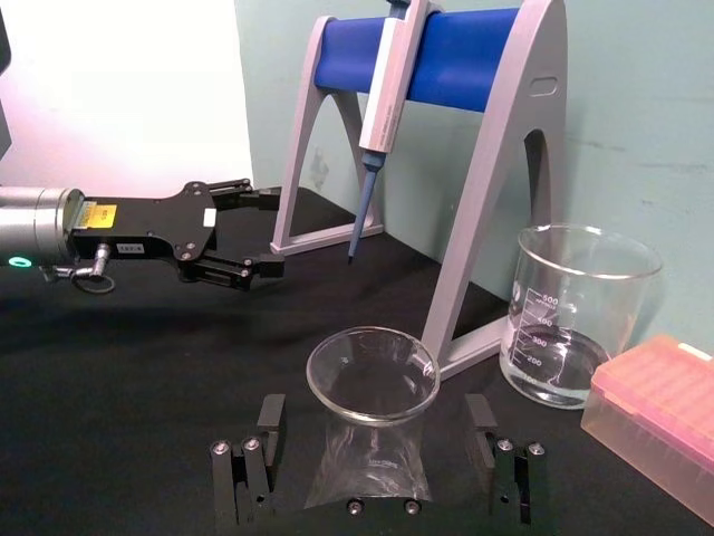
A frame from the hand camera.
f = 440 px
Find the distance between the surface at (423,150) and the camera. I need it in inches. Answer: about 21.2 inches
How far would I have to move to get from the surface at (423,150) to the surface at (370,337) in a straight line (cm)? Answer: about 41.9 centimetres
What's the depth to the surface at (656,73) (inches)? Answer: about 12.0 inches
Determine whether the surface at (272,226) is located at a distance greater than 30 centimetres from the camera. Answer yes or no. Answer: yes
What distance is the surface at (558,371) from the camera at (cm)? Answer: about 31.9 centimetres
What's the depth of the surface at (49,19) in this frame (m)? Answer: about 0.798 metres
